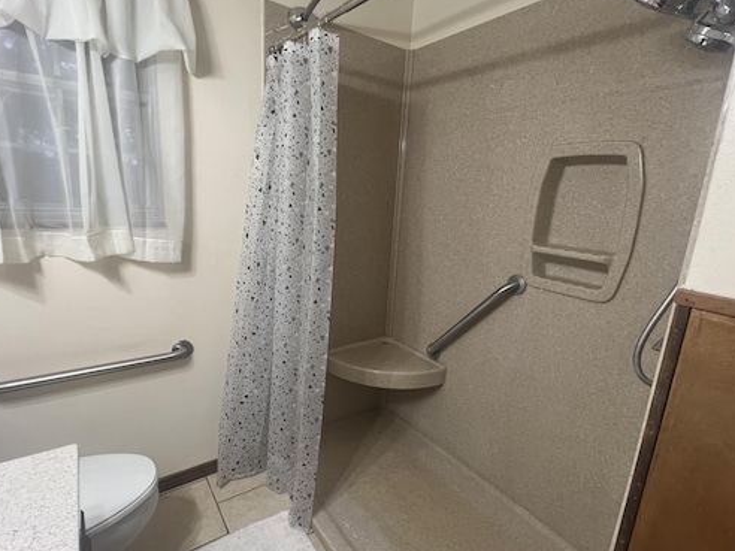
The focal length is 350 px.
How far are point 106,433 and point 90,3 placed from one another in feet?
4.88

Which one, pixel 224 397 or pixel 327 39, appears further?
pixel 224 397

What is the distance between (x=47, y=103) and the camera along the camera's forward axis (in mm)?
1027

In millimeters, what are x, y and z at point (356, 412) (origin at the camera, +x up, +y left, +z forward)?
(-864, 74, 2167)

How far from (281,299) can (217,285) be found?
0.33 m

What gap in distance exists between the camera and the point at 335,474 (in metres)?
1.68

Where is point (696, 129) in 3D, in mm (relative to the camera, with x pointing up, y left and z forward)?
(414, -932, 998)

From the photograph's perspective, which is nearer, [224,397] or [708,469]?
[708,469]

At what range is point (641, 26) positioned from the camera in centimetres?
108

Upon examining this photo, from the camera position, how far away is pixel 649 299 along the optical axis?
3.67 ft

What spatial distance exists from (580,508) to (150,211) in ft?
6.44

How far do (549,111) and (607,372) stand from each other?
973 mm

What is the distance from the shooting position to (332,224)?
124cm

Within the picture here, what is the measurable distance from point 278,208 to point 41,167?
731 mm

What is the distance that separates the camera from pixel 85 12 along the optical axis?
1001 mm

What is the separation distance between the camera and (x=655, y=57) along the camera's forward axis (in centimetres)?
106

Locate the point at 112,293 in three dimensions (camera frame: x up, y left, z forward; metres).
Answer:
(-0.07, 0.95, 1.27)

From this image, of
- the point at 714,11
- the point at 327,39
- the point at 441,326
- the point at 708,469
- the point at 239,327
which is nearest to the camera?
the point at 708,469

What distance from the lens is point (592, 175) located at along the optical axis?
1.24 metres

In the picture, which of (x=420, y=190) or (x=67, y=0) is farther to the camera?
(x=420, y=190)

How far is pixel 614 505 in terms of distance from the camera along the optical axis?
1225 millimetres

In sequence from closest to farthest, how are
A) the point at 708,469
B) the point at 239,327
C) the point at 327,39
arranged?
the point at 708,469 → the point at 327,39 → the point at 239,327

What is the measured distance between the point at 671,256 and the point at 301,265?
121 cm
